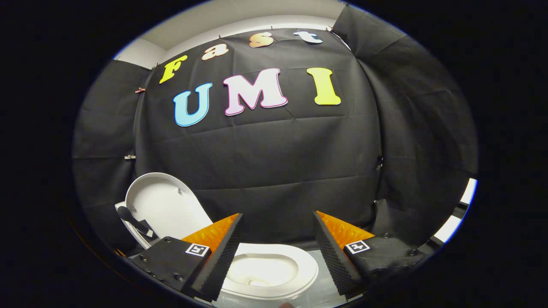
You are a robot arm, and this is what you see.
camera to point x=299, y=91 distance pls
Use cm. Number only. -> 71.1
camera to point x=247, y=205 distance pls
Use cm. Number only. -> 75.5
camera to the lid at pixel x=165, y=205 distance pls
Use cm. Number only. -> 35.4
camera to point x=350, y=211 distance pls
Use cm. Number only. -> 76.0
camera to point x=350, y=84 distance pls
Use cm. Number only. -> 69.4
